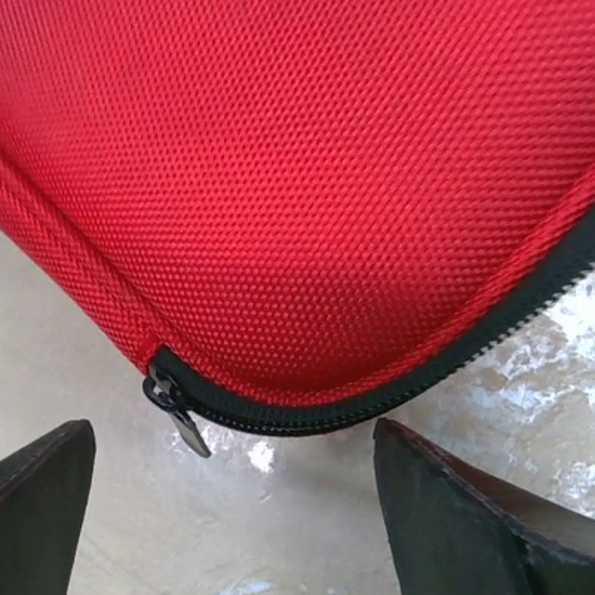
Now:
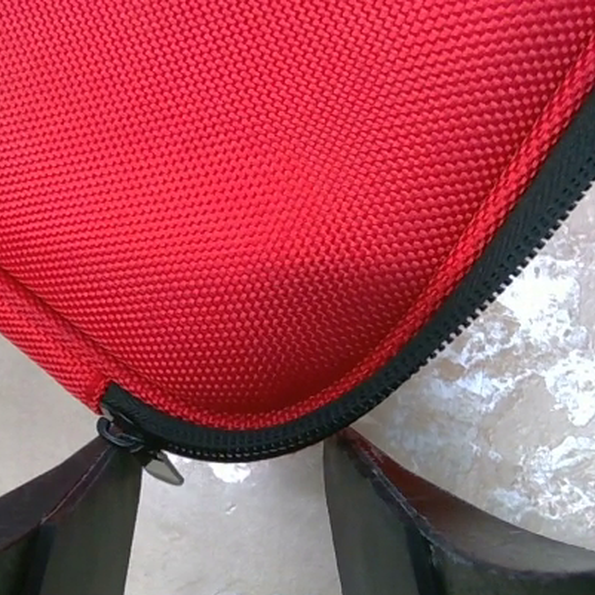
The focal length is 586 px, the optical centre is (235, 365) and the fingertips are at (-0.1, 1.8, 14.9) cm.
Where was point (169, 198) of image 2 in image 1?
[243, 180]
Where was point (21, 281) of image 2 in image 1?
[92, 240]
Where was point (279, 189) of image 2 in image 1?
[346, 186]
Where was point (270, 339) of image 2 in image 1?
[319, 324]
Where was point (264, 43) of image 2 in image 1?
[353, 44]
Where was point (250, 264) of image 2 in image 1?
[310, 252]
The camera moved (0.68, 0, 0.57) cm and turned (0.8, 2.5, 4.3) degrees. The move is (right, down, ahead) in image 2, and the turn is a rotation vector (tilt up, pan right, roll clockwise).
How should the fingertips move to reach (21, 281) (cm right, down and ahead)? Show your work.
Same point in image 1: (92, 240)
Lens distortion: small
With the camera's turn undone = (92, 240) rotated by (-0.8, -2.5, -4.3) degrees = (56, 259)
Parallax in x = 56 − 21 = 35 px
Pixels from centre = 56 − 235 = -179 px
Depth = (focal length × move right − pixels from centre × move ahead) ÷ parallax = (586 × 0.68 − (-179) × 0.57) ÷ 35 = (398.48 − (-102.03)) ÷ 35 = 500.51 ÷ 35 = 14.3 cm
Right of the camera = (x − centre x) × depth ÷ focal length = (21 − 235) × 14.3 ÷ 586 = -5.2 cm
Down from the camera = (y − centre y) × depth ÷ focal length = (281 − 365) × 14.3 ÷ 586 = -2.0 cm
From the fingertips = (right, down, depth) − fingertips = (-5.2, -2.0, 14.3) − (-0.1, 1.8, 14.9) = (-5.1, -3.8, -0.6) cm
Between the fingers? no
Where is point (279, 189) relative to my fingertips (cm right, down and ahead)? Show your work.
Same point in image 1: (346, 186)
Lens distortion: small
With the camera's turn undone = (346, 186) rotated by (-0.8, -2.5, -4.3) degrees = (306, 189)
Parallax in x = 306 − 279 = 27 px
Pixels from centre = 306 − 235 = 71 px
Depth = (focal length × move right − pixels from centre × move ahead) ÷ parallax = (586 × 0.68 − 71 × 0.57) ÷ 27 = (398.48 − 40.47) ÷ 27 = 358.01 ÷ 27 = 13.3 cm
Right of the camera = (x − centre x) × depth ÷ focal length = (279 − 235) × 13.3 ÷ 586 = 1.0 cm
Down from the camera = (y − centre y) × depth ÷ focal length = (189 − 365) × 13.3 ÷ 586 = -4.0 cm
From the fingertips = (right, down, depth) − fingertips = (1.0, -4.0, 13.3) − (-0.1, 1.8, 14.9) = (1.1, -5.8, -1.6) cm
Between the fingers? no
